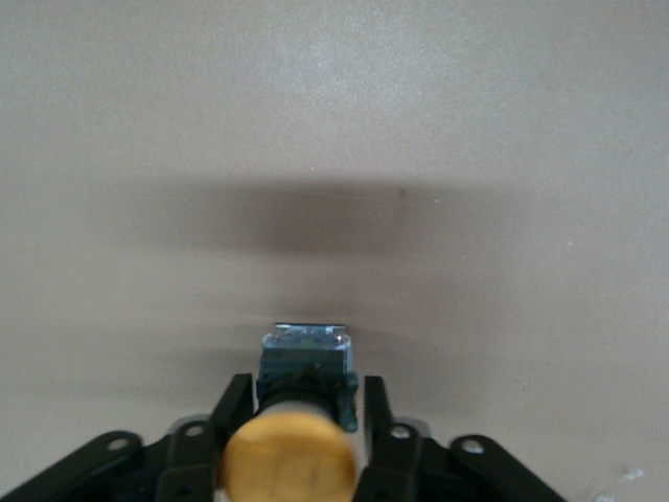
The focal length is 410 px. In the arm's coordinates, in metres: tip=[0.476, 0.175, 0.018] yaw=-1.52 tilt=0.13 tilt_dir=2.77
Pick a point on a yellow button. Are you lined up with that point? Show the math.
Yellow button: at (289, 455)
Spot straight below the gripper: (315, 370)
Offset right in the image ≈ 0.001 m
Offset up in the image ≈ 0.018 m (measured in the arm's xy plane; from this camera angle, the point appears below the landing spot)
Image right, in the arm's axes = (cos(yaw), sin(yaw)) = (cos(-1.52), sin(-1.52)) = (0.051, -0.999)
Image up, in the arm's axes = (-sin(yaw), cos(yaw)) = (0.999, 0.051)
Move = offset right × image right + offset up × image up = 0.001 × (0.051, -0.999) + 0.018 × (0.999, 0.051) = (0.018, 0.000) m
New position = tip + move = (0.476, 0.175) + (0.018, 0.000) = (0.494, 0.175) m
Length of the move = √(0.018² + 0.000²) = 0.018 m
Lined up (within 0.02 m)? 0.018 < 0.02, so yes
